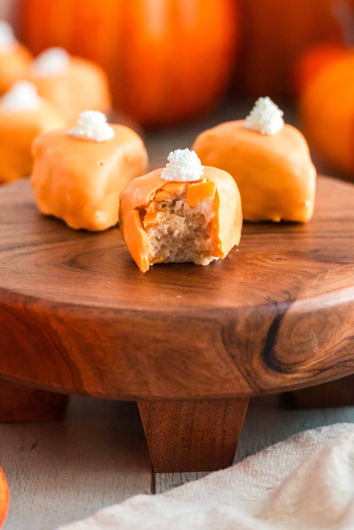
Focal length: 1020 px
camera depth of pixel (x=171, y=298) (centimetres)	28
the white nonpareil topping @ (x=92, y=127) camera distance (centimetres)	34
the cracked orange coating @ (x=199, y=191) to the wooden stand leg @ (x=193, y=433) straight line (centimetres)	7
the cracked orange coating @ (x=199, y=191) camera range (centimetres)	30
